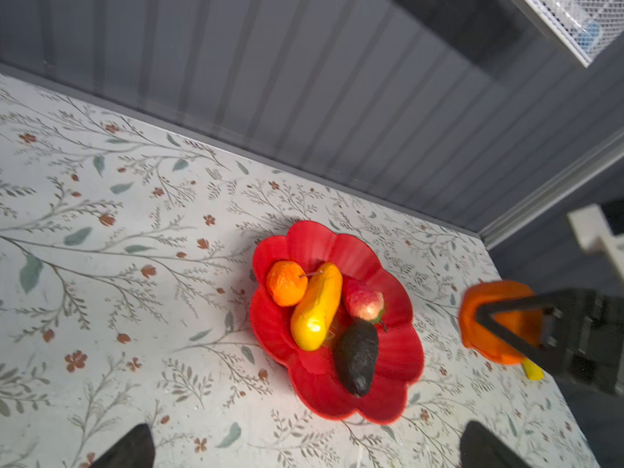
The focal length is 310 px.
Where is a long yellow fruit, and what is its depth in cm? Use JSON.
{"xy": [316, 307], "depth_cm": 36.7}
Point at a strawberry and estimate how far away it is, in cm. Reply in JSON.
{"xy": [362, 301], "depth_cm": 41.0}
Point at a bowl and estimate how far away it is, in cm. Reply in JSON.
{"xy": [310, 245], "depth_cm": 44.6}
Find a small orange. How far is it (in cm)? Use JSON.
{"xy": [285, 278], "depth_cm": 36.7}
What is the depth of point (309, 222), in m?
0.437
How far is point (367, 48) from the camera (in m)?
0.457
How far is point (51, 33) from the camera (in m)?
0.390
